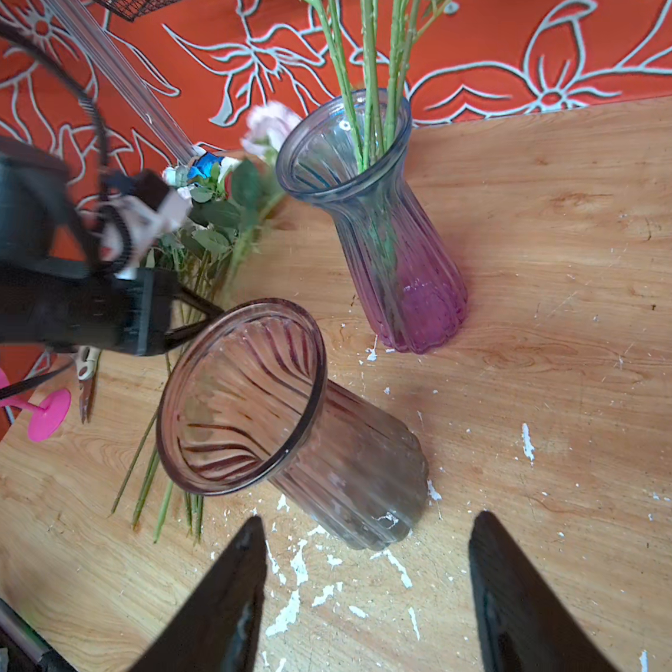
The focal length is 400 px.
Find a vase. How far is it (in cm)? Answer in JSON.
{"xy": [409, 285], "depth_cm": 35.0}
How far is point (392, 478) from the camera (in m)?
0.288
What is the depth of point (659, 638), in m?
0.253
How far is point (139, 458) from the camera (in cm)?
48.5
